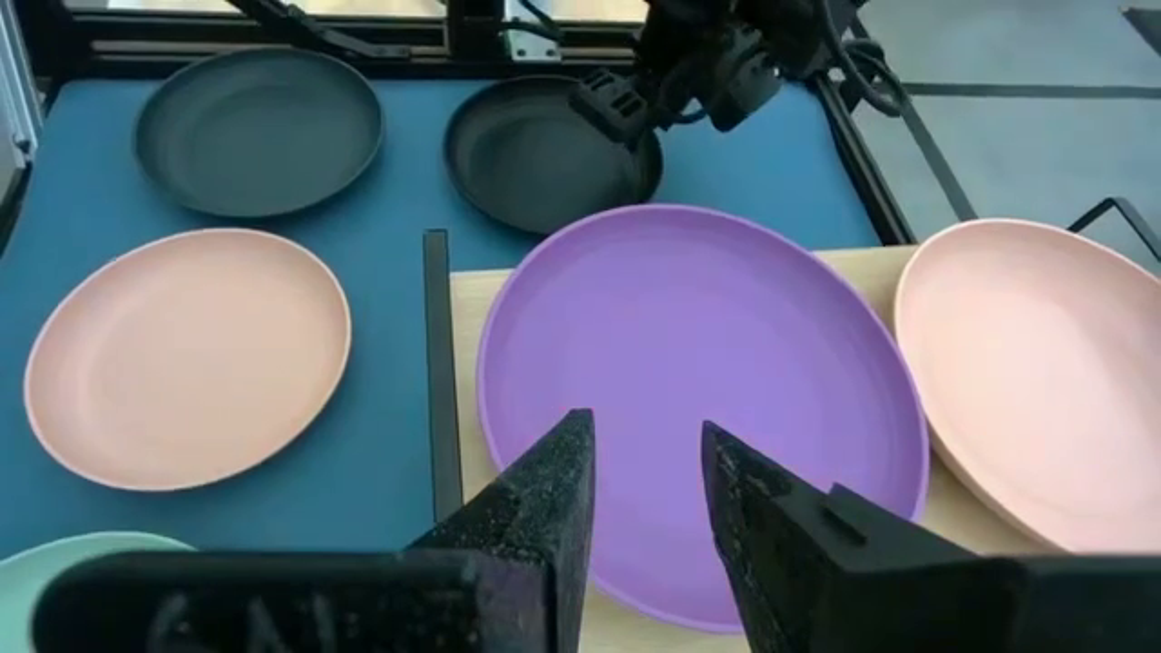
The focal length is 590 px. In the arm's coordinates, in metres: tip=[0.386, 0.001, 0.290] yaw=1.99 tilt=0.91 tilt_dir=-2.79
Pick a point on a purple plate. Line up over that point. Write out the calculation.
Purple plate: at (675, 323)
Where the gripper would land: (551, 609)
Error right in the image ~ 0.049 m
Error up in the image ~ 0.113 m
Image right, in the arm's axes = (cos(yaw), sin(yaw)) = (cos(1.99), sin(1.99)) = (-0.407, 0.913)
Image up, in the arm's axes = (-sin(yaw), cos(yaw)) = (-0.913, -0.407)
Move = error right * image right + error up * image up = 0.049 * (-0.407, 0.913) + 0.113 * (-0.913, -0.407) = (-0.123, -0.001) m
Target = tip + move = (0.386, 0.001) + (-0.123, -0.001) = (0.263, 0.000) m
Length of the move = sqrt((-0.123)**2 + (-0.001)**2) = 0.123 m
Lined up before moving (within 0.02 m)? 0.123 >= 0.02, so no
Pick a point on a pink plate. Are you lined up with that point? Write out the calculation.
Pink plate: at (1025, 307)
Where the gripper would land: (551, 609)
Error right in the image ~ 0.275 m
Error up in the image ~ 0.157 m
Image right, in the arm's axes = (cos(yaw), sin(yaw)) = (cos(1.99), sin(1.99)) = (-0.407, 0.913)
Image up, in the arm's axes = (-sin(yaw), cos(yaw)) = (-0.913, -0.407)
Move = error right * image right + error up * image up = 0.275 * (-0.407, 0.913) + 0.157 * (-0.913, -0.407) = (-0.255, 0.187) m
Target = tip + move = (0.386, 0.001) + (-0.255, 0.187) = (0.131, 0.188) m
Length of the move = sqrt((-0.255)**2 + 0.187**2) = 0.316 m
Lined up (within 0.02 m)? 0.316 >= 0.02, so no
